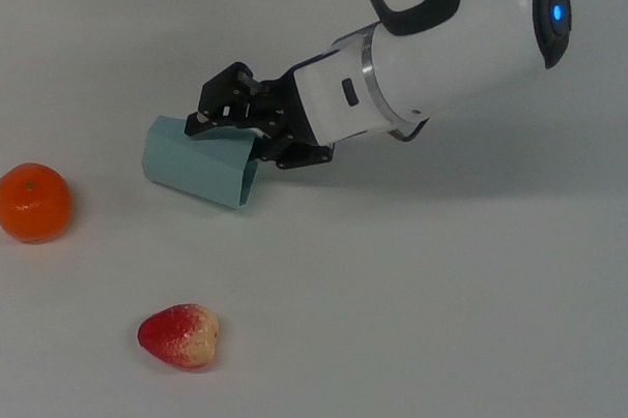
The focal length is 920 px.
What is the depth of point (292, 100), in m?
0.79
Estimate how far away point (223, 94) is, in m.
0.81
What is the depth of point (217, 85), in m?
0.82
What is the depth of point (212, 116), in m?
0.85
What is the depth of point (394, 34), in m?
0.71
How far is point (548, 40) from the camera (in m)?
0.65
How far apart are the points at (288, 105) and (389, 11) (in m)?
0.13
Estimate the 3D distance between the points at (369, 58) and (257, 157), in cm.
20.3
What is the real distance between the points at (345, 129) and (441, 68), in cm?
8.4
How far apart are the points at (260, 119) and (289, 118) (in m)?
0.04
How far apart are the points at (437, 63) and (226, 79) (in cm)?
20.2
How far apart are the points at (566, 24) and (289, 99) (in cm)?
22.7
